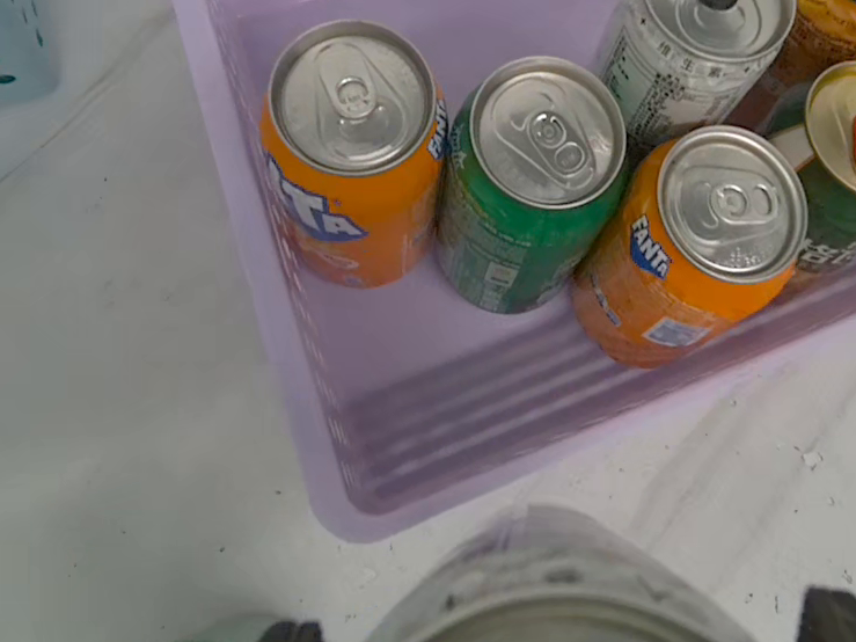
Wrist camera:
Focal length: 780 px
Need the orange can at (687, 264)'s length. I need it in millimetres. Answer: 105
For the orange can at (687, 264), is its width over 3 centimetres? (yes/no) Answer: Yes.
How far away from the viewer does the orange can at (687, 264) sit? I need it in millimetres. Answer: 253
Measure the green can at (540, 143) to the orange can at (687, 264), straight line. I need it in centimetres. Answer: 6.1
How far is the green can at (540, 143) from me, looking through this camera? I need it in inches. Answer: 10.3
